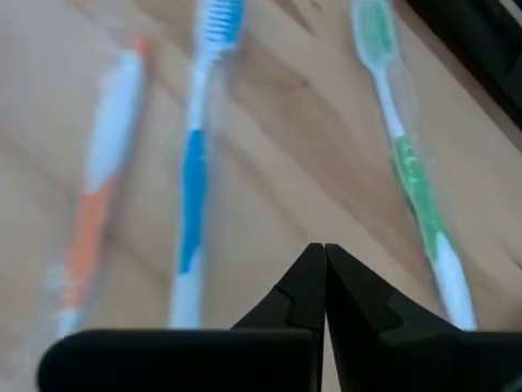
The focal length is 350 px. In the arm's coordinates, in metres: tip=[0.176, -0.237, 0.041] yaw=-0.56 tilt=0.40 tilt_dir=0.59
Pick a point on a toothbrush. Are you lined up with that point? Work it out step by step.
Toothbrush: pixel (373, 20)
Going straight down, the gripper lands at: (293, 238)
Offset right in the image ~ 0.037 m
Offset up in the image ~ 0.102 m
Image right, in the arm's axes = (cos(yaw), sin(yaw)) = (cos(-0.56), sin(-0.56)) = (0.847, -0.531)
Image up, in the arm's axes = (-sin(yaw), cos(yaw)) = (0.531, 0.847)
Move = offset right * image right + offset up * image up = 0.037 * (0.847, -0.531) + 0.102 * (0.531, 0.847) = (0.086, 0.067) m
Target = tip + move = (0.176, -0.237) + (0.086, 0.067) = (0.262, -0.170) m
Length of the move = sqrt(0.086**2 + 0.067**2) = 0.109 m
Lined up (within 0.02 m)? 0.109 >= 0.02, so no
